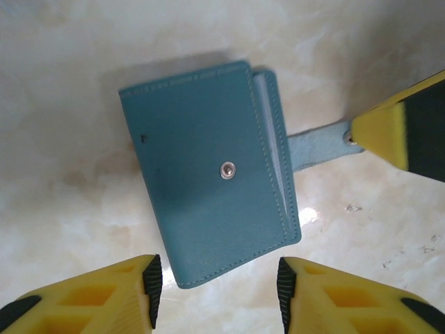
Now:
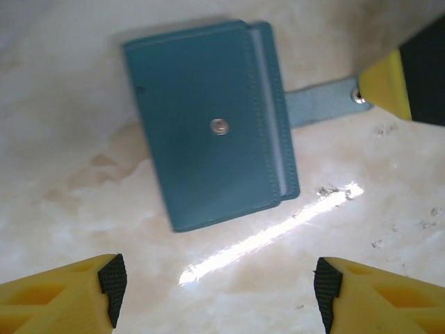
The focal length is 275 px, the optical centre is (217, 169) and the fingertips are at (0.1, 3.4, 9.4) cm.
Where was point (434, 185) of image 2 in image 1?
[437, 213]
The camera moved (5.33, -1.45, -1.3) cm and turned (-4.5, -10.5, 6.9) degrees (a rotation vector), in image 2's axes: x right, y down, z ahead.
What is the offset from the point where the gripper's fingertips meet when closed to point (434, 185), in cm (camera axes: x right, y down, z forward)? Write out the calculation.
In image 1: (437, 213)
Lens distortion: small
With the camera's turn undone = (437, 213) rotated by (4.5, 10.5, -6.9) degrees = (536, 162)
Shift in x = 536 - 434 = 102 px
Pixels from centre = 536 - 217 = 319 px
Depth = (focal length * move right - pixels from centre * move ahead) / shift = (275 * 5.33 - 319 * (-1.3)) / 102 = (1465.75 - (-414.7)) / 102 = 1880.45 / 102 = 18.4 cm
Right of the camera ~ 14.8 cm
Down from the camera ~ 1.1 cm
From the fingertips = (right, down, depth) - fingertips = (14.8, 1.1, 18.4) - (0.1, 3.4, 9.4) = (14.7, -2.3, 9.0) cm
Between the fingers? no
